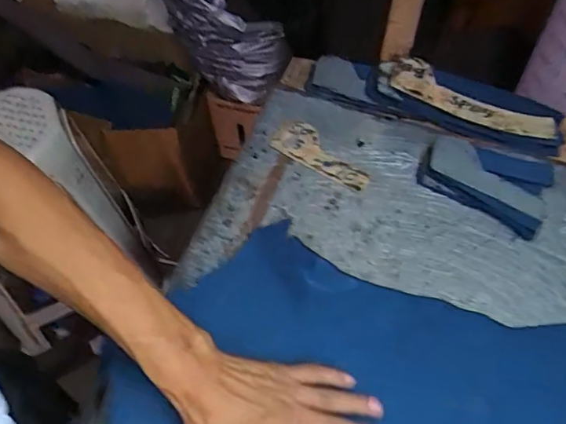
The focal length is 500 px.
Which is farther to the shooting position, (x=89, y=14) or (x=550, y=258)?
(x=89, y=14)

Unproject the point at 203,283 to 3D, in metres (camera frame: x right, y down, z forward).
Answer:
(-0.079, 0.071, 0.497)

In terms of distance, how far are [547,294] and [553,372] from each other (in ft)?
0.28

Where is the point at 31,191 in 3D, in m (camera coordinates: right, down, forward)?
(-0.179, -0.015, 0.354)

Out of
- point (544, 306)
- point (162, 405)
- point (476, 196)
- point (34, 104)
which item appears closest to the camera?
point (162, 405)

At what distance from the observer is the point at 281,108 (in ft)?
2.13

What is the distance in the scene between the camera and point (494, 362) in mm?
460

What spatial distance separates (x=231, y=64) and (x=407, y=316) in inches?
46.13

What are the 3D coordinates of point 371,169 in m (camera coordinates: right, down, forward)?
(0.107, -0.051, 0.597)

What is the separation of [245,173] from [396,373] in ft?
0.92

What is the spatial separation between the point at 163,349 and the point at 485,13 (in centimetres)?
121.4

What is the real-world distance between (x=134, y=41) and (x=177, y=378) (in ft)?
5.30

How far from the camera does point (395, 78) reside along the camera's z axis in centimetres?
62.3

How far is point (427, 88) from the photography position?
62.3cm

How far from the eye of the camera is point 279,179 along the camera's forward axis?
58.1cm

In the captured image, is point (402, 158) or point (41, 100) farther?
point (41, 100)

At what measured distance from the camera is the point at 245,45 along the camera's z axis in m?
1.42

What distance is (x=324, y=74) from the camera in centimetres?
66.8

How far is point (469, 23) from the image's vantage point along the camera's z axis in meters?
1.28

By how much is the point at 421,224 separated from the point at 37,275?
1.266 feet

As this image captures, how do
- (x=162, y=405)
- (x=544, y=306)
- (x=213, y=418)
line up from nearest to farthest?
(x=213, y=418) → (x=162, y=405) → (x=544, y=306)

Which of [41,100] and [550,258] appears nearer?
[550,258]

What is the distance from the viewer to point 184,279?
1.645 ft
